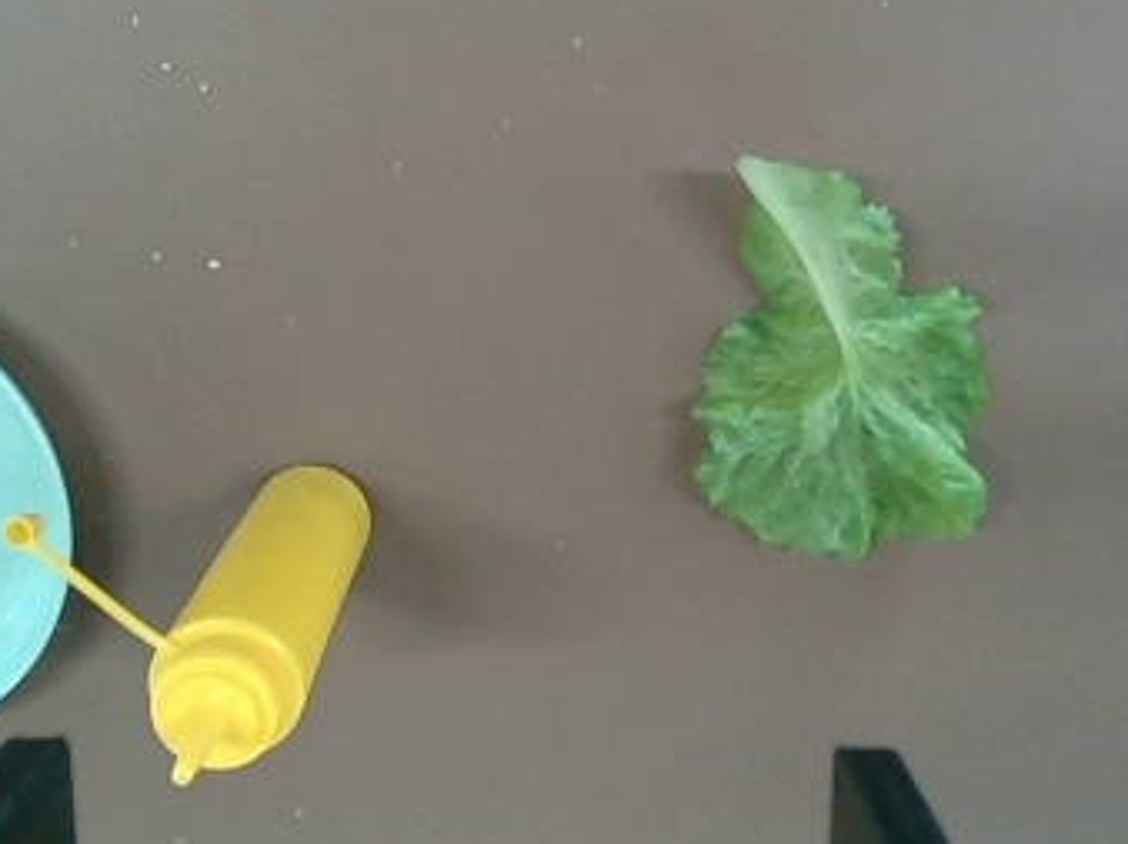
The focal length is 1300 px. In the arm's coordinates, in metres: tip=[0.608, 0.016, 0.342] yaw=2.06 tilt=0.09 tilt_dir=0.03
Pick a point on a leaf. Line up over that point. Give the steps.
Leaf: at (842, 398)
Where the gripper would land: (547, 287)
Offset right in the picture ≈ 0.112 m
Offset up in the picture ≈ -0.039 m
Picture right, in the arm's axes = (cos(yaw), sin(yaw)) = (cos(2.06), sin(2.06)) = (-0.470, 0.883)
Picture up, in the arm's axes = (-sin(yaw), cos(yaw)) = (-0.883, -0.470)
Move = offset right · picture right + offset up · picture up = 0.112 · (-0.470, 0.883) + (-0.039) · (-0.883, -0.470) = (-0.018, 0.117) m
New position = tip + move = (0.608, 0.016) + (-0.018, 0.117) = (0.590, 0.133) m
Distance to move = √((-0.018)² + 0.117²) = 0.118 m
Lined up to begin with (within 0.02 m)? 0.118 ≥ 0.02, so no
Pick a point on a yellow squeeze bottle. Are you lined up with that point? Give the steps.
Yellow squeeze bottle: at (231, 668)
Where the gripper would land: (547, 287)
Offset right in the picture ≈ -0.089 m
Offset up in the picture ≈ -0.085 m
Picture right, in the arm's axes = (cos(yaw), sin(yaw)) = (cos(2.06), sin(2.06)) = (-0.470, 0.883)
Picture up, in the arm's axes = (-sin(yaw), cos(yaw)) = (-0.883, -0.470)
Move = offset right · picture right + offset up · picture up = -0.089 · (-0.470, 0.883) + (-0.085) · (-0.883, -0.470) = (0.117, -0.039) m
New position = tip + move = (0.608, 0.016) + (0.117, -0.039) = (0.725, -0.023) m
Distance to move = √(0.117² + (-0.039)²) = 0.123 m
Lined up (within 0.02 m)? 0.123 ≥ 0.02, so no
